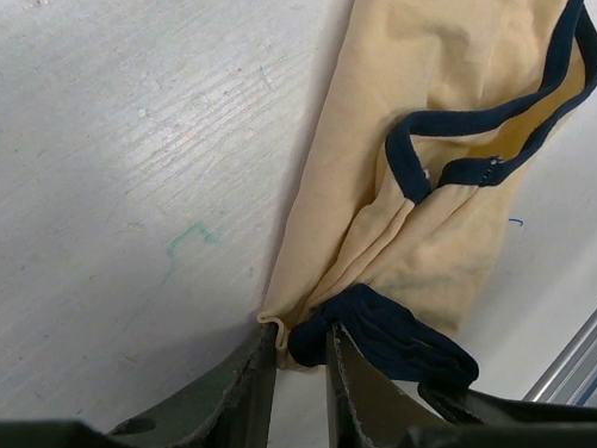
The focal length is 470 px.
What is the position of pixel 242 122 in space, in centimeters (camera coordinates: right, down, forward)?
(-1.5, -2.7, 12.6)

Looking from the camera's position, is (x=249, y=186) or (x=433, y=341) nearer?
(x=249, y=186)

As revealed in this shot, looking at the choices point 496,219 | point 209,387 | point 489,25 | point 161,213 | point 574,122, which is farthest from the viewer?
point 574,122

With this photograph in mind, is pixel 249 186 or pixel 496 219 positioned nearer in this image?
pixel 249 186

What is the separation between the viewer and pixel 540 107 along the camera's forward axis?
0.166 meters

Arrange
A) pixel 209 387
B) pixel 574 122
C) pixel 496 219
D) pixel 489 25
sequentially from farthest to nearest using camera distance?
pixel 574 122 > pixel 496 219 > pixel 489 25 > pixel 209 387

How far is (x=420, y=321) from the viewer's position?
157 millimetres

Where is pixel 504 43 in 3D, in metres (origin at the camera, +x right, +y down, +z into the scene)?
(0.070, -0.062, 0.157)

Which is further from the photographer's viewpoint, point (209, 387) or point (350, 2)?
point (350, 2)

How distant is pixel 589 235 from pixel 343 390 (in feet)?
0.769

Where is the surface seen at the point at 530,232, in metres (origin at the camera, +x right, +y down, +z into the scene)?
(0.114, 0.004, 0.222)

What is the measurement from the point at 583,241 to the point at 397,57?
19.1 centimetres

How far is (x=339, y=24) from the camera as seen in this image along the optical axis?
5.24 inches

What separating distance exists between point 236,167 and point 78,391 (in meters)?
0.072

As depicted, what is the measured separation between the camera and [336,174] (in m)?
0.136

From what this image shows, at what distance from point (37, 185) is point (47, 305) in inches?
1.14

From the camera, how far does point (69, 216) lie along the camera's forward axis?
110 millimetres

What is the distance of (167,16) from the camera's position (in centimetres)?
10.9

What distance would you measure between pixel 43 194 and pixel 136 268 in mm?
28

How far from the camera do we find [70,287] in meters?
0.114

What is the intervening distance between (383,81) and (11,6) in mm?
88

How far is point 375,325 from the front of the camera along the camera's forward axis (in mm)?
148

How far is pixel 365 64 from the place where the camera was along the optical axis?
131 millimetres
